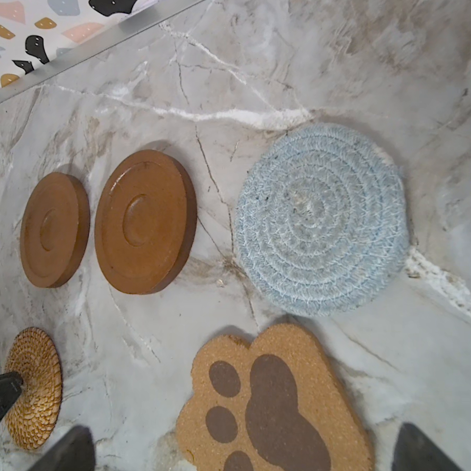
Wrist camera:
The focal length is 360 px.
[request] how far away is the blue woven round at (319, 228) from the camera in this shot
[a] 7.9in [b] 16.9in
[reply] [a]
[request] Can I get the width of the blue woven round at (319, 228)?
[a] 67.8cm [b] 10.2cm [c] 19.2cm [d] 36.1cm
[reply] [b]
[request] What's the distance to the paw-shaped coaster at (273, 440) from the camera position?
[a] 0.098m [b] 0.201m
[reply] [b]
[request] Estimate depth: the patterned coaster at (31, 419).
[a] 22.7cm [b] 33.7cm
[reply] [b]
